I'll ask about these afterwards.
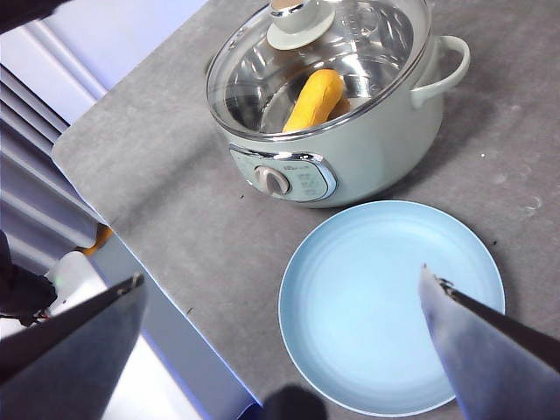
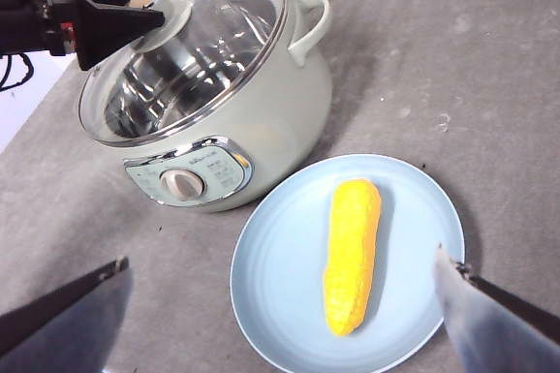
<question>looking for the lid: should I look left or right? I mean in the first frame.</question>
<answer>right</answer>
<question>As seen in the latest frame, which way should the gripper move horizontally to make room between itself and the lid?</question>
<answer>right</answer>
